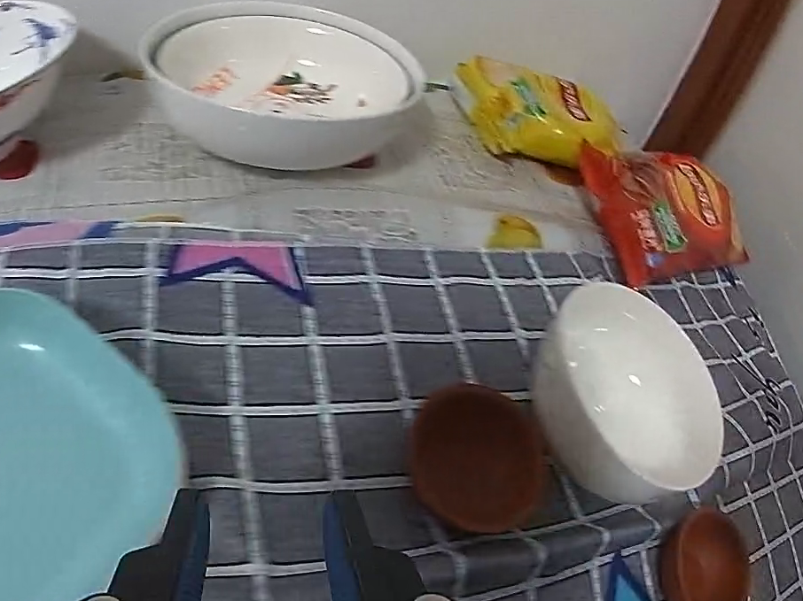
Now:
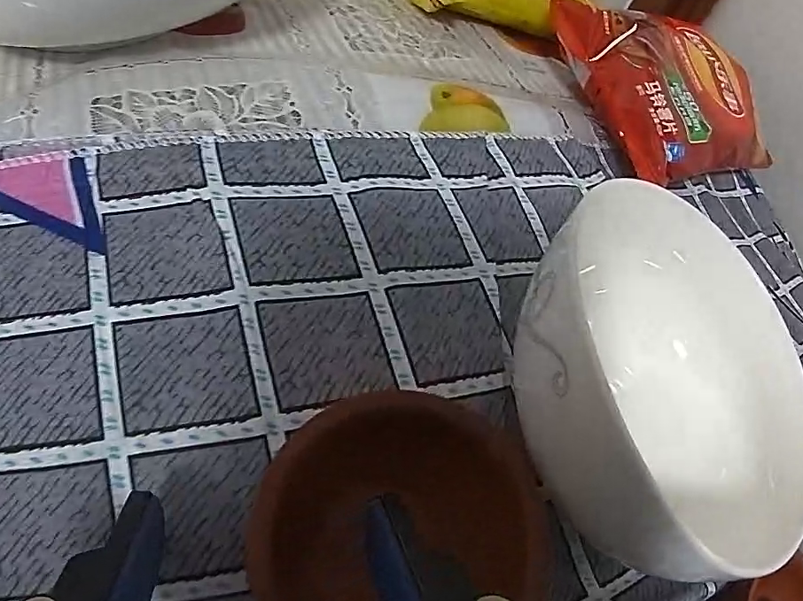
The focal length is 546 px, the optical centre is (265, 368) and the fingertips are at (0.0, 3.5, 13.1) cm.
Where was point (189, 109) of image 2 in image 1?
[351, 223]
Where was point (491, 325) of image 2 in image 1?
[522, 365]
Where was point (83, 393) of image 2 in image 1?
[305, 379]
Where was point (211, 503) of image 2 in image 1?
[375, 441]
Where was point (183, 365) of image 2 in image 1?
[358, 371]
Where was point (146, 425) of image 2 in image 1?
[340, 399]
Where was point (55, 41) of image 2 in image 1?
[260, 162]
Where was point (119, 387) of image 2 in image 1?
[325, 378]
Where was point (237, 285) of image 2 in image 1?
[385, 331]
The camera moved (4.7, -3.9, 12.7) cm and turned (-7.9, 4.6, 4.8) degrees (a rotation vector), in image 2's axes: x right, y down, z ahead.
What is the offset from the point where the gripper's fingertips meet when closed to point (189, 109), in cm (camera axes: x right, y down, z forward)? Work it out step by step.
Match in image 1: (351, 223)
Lens distortion: too large to triangulate
Depth by eye ≈ 18.7 cm
Right of the camera ≈ -2.9 cm
Down from the camera ≈ -9.8 cm
From the fingertips = (right, down, depth) − fingertips = (-2.9, -9.8, 18.7) − (0.0, 3.5, 13.1) = (-2.9, -13.3, 5.6) cm
Between the fingers? no
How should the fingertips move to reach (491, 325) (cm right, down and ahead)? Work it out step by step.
Match in image 1: (522, 365)
Lens distortion: large, but it mostly cancels out here
Without the rotation = (522, 365) rotated by (7.9, -4.6, -4.8) degrees = (469, 271)
Disparity in y = 271 − 325 = -54 px
Pixels from centre = 271 − 368 = -97 px
Depth = (focal length × move down − pixels from centre × move ahead) ÷ disparity = (546 × (-3.9) − (-97) × 12.7) ÷ (-54) = (-2129.4 − (-1231.9)) ÷ (-54) = -897.5 ÷ (-54) = 16.6 cm
Right of the camera ≈ 7.4 cm
Down from the camera ≈ -1.4 cm
From the fingertips = (right, down, depth) − fingertips = (7.4, -1.4, 16.6) − (0.0, 3.5, 13.1) = (7.4, -4.9, 3.5) cm
Between the fingers? no
